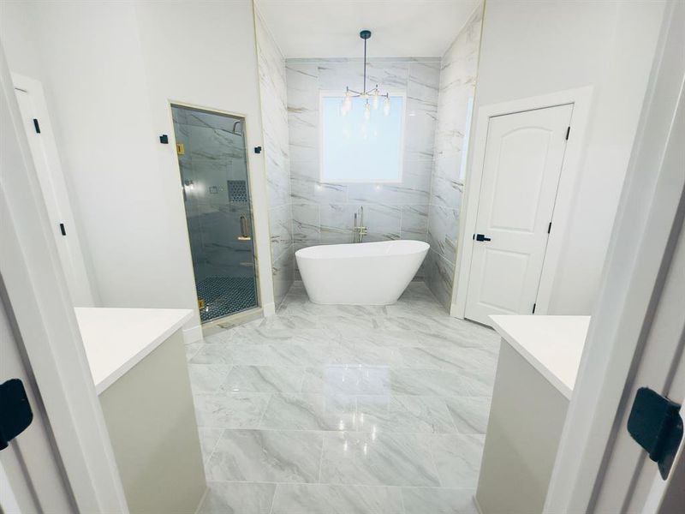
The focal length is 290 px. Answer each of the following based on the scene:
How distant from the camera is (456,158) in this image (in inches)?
128

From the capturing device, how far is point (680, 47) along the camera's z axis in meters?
0.41

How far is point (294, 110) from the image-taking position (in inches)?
155

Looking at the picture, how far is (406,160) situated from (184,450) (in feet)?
12.9

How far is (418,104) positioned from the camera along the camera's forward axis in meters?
3.90

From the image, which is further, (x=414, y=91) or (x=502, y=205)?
(x=414, y=91)

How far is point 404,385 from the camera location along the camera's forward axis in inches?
86.7

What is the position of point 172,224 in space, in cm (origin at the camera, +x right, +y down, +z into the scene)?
(-141, -27, 240)

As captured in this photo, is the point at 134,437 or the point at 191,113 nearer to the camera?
the point at 134,437

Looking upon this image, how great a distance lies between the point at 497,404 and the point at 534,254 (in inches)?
75.5

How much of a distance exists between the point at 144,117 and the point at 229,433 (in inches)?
91.1

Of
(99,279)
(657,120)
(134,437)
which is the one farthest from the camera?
(99,279)

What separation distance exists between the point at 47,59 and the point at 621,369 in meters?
3.43

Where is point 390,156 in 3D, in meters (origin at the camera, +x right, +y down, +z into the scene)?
(0.68, -1.44, 4.13)

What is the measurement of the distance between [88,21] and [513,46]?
10.7 ft

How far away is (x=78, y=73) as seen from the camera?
6.87 ft

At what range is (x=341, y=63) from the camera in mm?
3787

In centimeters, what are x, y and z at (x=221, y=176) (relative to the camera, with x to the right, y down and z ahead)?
(-146, -97, 348)

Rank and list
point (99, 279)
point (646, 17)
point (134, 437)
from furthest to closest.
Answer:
point (99, 279), point (646, 17), point (134, 437)

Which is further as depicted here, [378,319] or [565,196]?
[378,319]

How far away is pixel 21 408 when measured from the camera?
441mm

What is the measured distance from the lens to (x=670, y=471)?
400mm

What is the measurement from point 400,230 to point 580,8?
9.01 ft
